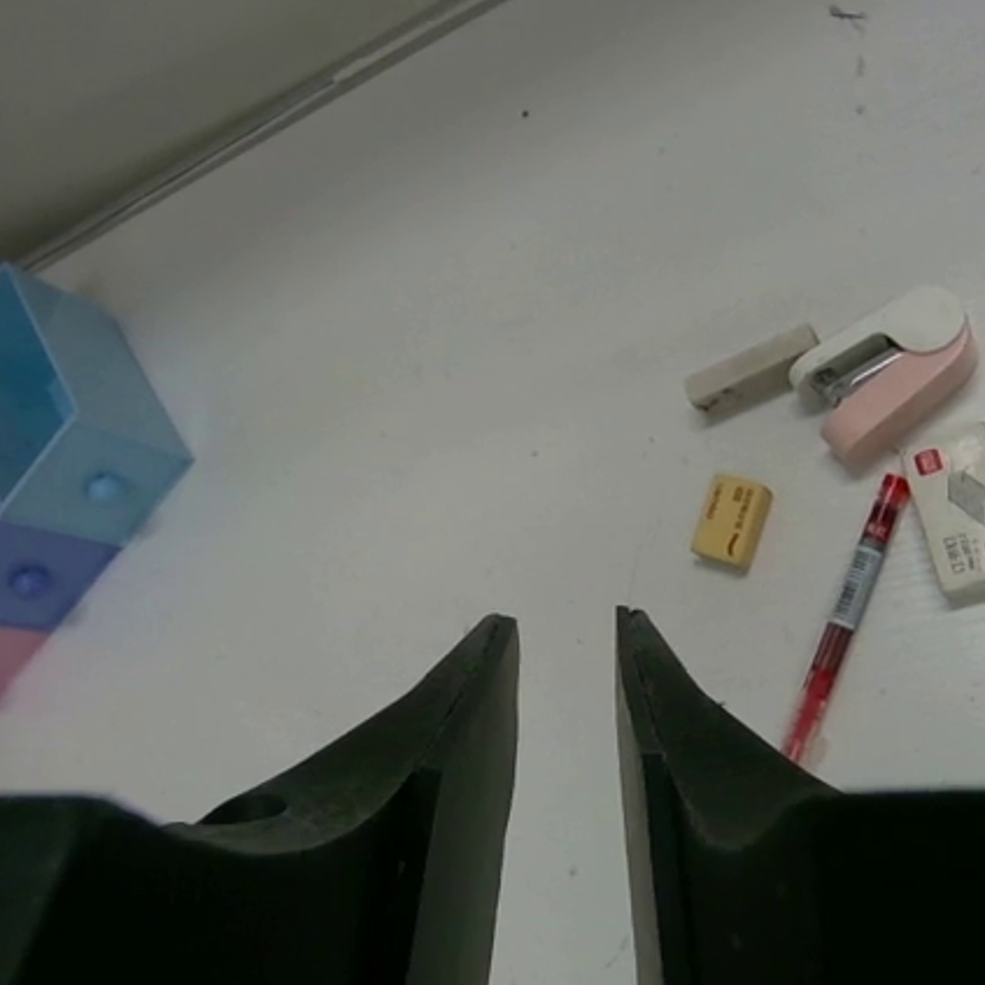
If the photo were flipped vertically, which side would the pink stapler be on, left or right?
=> right
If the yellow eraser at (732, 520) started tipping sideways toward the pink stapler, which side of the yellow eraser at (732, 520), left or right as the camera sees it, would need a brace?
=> right
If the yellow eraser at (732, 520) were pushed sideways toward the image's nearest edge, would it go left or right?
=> right
